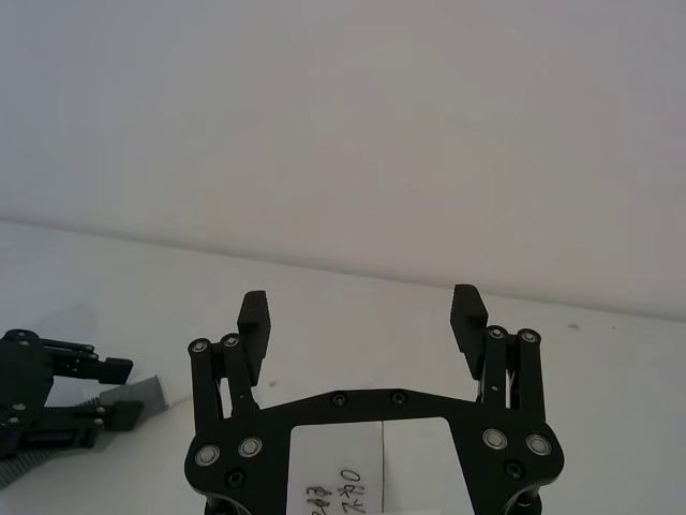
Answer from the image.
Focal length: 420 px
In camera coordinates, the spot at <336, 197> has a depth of 432mm.
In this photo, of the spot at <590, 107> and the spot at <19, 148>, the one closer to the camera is the spot at <590, 107>.
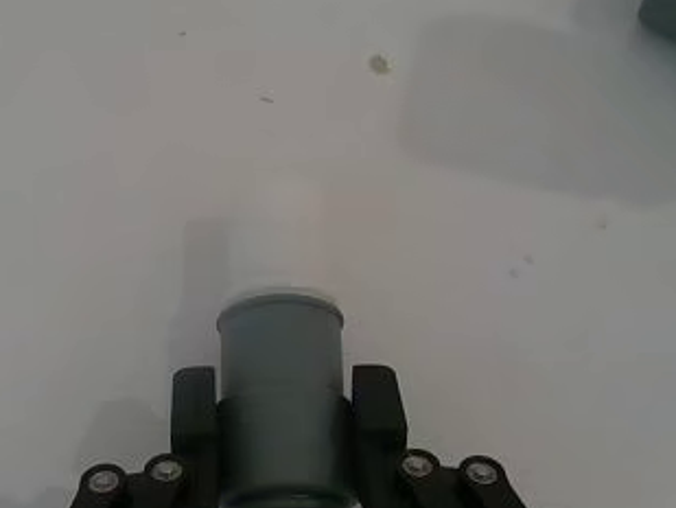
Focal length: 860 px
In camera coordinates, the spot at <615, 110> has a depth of 232mm.
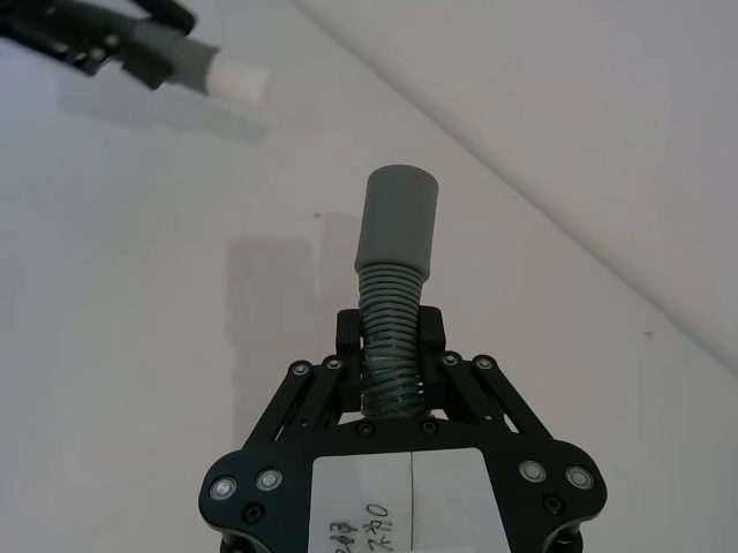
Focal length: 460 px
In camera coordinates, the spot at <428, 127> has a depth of 375mm.
